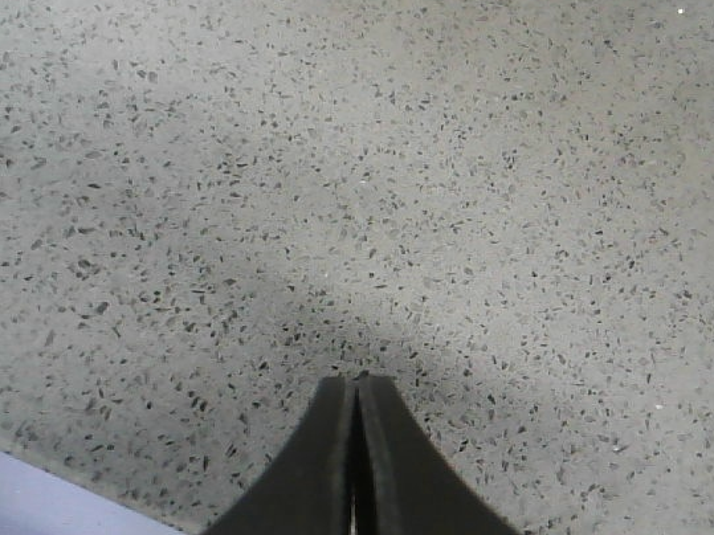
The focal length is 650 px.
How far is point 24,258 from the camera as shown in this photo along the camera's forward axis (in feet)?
0.606

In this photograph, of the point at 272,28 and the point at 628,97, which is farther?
the point at 628,97

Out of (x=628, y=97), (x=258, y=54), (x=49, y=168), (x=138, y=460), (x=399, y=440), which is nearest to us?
(x=399, y=440)

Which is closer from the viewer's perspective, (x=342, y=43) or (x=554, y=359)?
(x=554, y=359)

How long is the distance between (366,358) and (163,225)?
73 mm

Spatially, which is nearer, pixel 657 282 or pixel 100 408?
pixel 100 408

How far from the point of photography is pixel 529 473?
0.193m

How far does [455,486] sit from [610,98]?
0.223m

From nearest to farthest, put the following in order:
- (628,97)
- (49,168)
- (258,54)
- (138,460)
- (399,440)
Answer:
(399,440) < (138,460) < (49,168) < (258,54) < (628,97)

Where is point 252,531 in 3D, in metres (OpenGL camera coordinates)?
(-0.011, -0.027, -0.068)

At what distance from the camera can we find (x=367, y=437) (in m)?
0.091

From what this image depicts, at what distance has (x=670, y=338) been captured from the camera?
0.731ft

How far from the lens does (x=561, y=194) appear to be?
0.776 ft

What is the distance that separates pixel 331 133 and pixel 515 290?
0.082m

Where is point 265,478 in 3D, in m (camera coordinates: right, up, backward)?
(-0.011, -0.026, -0.080)

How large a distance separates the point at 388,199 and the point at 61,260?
0.103 metres

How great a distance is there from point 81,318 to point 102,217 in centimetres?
3.2

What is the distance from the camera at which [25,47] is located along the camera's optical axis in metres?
0.210

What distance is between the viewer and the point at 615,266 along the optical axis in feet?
0.752

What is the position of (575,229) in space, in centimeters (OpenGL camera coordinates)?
(7.7, 1.3, -23.2)

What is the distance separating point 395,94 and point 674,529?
16.7 centimetres

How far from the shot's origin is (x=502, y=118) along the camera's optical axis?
244 mm

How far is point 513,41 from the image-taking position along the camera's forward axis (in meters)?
0.260
